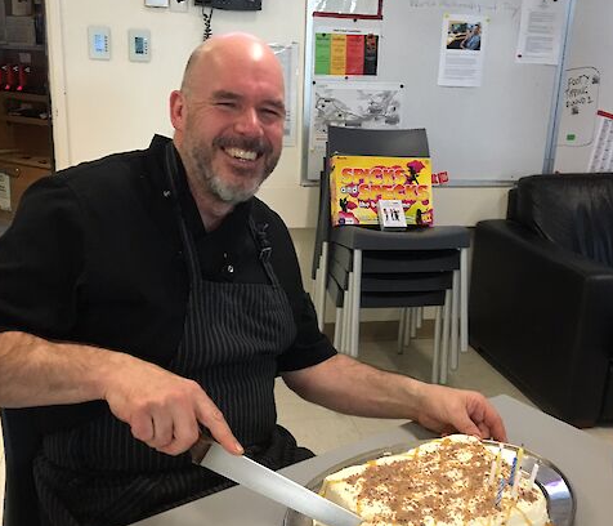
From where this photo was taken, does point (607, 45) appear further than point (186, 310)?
Yes

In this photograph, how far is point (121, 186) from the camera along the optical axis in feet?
3.90

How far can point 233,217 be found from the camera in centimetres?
127

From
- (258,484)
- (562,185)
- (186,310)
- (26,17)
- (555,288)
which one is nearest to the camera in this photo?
(258,484)

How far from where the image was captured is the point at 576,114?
330 centimetres

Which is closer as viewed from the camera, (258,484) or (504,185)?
(258,484)

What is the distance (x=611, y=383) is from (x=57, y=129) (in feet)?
7.76

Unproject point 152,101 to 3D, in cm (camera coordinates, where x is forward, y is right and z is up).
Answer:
(295, -63, 66)

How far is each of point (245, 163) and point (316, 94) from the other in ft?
6.18

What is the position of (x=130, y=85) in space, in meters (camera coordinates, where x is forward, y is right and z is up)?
(2.92, -0.71, 0.72)

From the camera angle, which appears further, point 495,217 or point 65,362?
point 495,217

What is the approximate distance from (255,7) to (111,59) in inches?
24.2

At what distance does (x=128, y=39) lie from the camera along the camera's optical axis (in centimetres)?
288

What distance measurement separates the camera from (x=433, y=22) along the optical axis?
10.1ft

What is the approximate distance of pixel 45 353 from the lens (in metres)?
0.99

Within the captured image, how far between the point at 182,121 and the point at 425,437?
0.71 meters

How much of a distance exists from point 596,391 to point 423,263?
0.79m

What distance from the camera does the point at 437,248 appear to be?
2652mm

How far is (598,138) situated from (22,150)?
4.14m

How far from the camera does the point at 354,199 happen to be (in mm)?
2843

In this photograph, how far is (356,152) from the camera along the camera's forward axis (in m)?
2.91

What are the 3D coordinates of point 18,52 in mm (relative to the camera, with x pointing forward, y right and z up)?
(5182, -2047, 1498)

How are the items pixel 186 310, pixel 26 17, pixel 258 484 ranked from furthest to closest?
pixel 26 17 > pixel 186 310 > pixel 258 484
